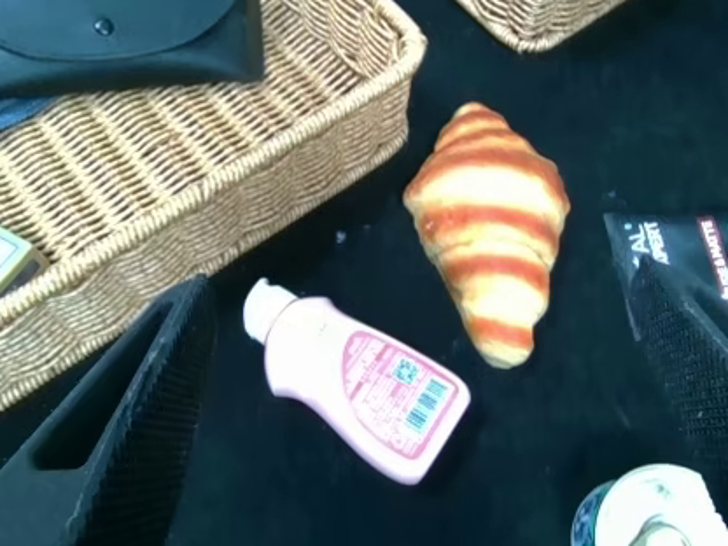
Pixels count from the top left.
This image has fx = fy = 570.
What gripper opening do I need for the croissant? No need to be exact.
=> 0.08 meters
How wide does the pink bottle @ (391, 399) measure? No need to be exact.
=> 0.04 meters
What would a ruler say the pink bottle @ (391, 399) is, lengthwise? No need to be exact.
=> 0.11 meters
